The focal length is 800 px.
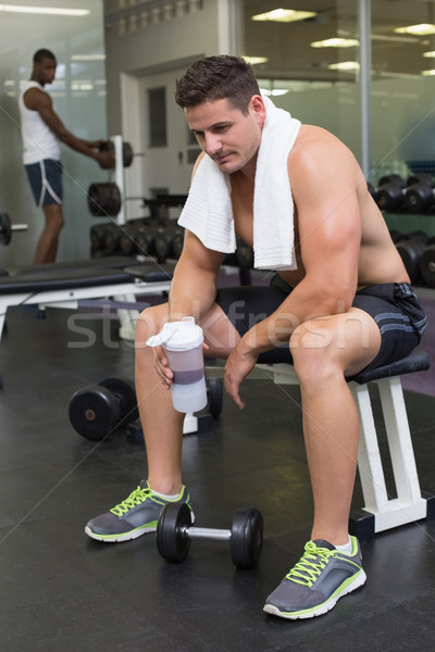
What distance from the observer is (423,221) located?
4.93m

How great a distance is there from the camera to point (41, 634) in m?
1.21

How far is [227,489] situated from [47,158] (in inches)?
139

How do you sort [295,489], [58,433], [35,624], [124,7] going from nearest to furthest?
[35,624], [295,489], [58,433], [124,7]

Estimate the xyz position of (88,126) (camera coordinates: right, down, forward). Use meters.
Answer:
(-0.93, -1.44, 5.78)

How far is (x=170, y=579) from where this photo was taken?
1.39m

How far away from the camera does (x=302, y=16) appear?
5.52m

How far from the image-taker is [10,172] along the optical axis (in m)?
5.66

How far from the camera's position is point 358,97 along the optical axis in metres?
5.13

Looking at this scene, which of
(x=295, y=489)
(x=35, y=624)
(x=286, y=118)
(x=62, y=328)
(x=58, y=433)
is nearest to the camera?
(x=35, y=624)

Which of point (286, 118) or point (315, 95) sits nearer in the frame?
point (286, 118)

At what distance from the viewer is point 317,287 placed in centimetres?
138

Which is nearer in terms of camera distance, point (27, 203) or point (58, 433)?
point (58, 433)

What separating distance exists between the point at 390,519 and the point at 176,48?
17.9ft

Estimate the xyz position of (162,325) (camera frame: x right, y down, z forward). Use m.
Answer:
(-0.11, 0.00, 1.58)

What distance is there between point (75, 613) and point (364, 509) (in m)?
0.61

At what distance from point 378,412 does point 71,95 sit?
13.5 ft

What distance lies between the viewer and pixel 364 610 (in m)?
1.27

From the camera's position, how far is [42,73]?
15.6ft

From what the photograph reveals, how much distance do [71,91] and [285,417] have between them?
4.06 m

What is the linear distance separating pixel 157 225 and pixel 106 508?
11.0 feet

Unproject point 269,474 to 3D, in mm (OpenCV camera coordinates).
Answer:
(123, 353, 1909)

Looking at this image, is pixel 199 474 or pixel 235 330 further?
pixel 199 474
